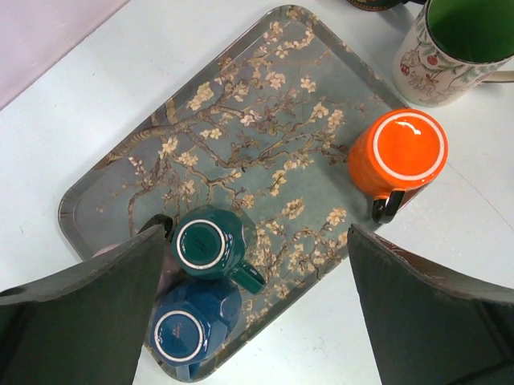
**Question:** Treated as a south-up map, would the orange mug seen at (398, 156) lie to the south of the blue mug seen at (197, 316)?
**Answer:** yes

**Question:** On a round trip from its current spot to the blue mug seen at (197, 316) and back, does the gripper's outbound leg head left in the camera view?
**Answer:** yes

**Question:** If this shot were printed on clear film and looked at from the back, would the blue mug seen at (197, 316) appear on the left or right of the orange mug seen at (398, 156)?
**Answer:** right

